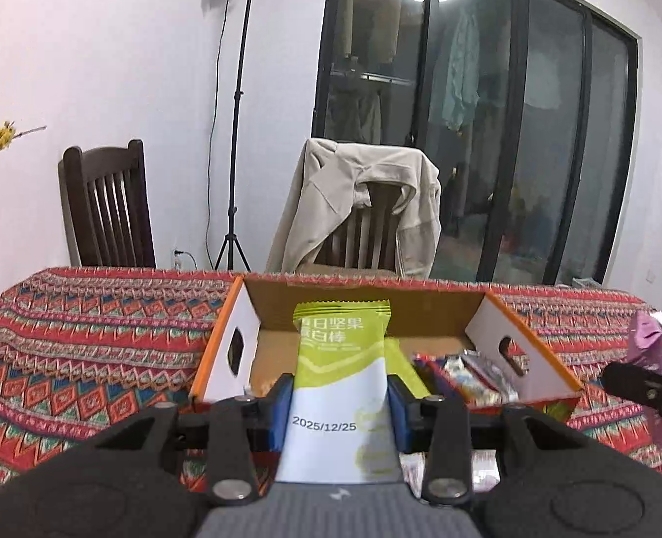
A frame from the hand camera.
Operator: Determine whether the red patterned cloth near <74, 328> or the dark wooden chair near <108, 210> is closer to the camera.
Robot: The red patterned cloth.
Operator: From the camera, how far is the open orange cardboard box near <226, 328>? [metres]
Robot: Approximately 0.341 m.
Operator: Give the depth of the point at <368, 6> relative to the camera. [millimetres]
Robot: The point at <368, 6> sits about 1703 mm away.
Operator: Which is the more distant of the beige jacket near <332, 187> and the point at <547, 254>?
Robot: The point at <547, 254>, it's more distant.
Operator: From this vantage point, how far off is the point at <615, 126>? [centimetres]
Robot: Depth: 199.4 cm.
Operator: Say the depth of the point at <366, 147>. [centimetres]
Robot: 125.6 cm or so.
